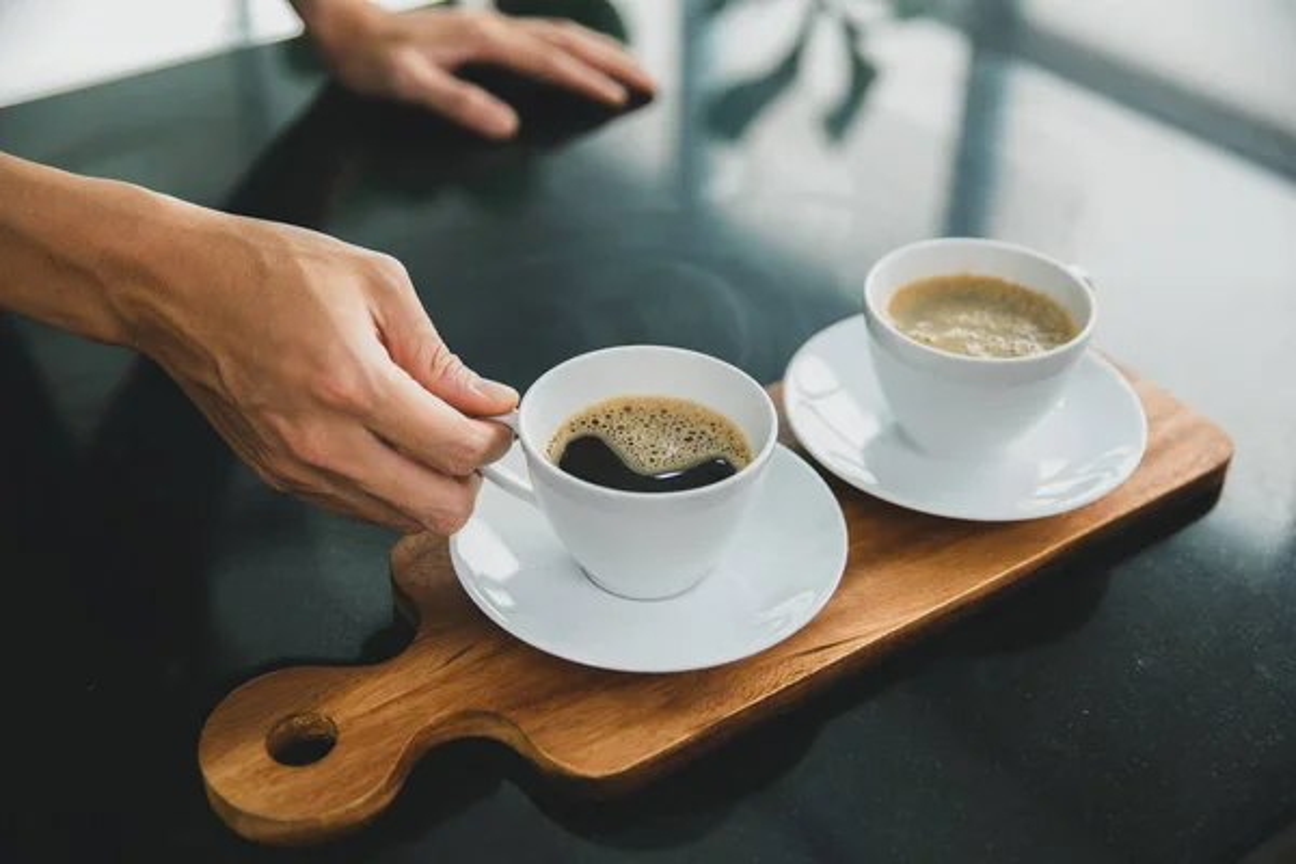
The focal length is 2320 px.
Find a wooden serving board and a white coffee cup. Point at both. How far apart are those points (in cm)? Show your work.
Wooden serving board: at (631, 709), depth: about 85.2 cm
White coffee cup: at (640, 519), depth: about 83.9 cm
Difference across the image: about 7.0 cm
Depth difference = 85.2 - 83.9 = 1.3 cm
Distance = sqrt(difference across the image^2 + depth difference^2) = sqrt(7.0^2 + 1.3^2) = 7.1 cm
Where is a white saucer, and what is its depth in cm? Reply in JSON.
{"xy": [675, 625], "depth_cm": 87.5}
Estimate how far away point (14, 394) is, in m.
1.03
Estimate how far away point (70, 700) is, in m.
0.87
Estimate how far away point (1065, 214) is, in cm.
117.7
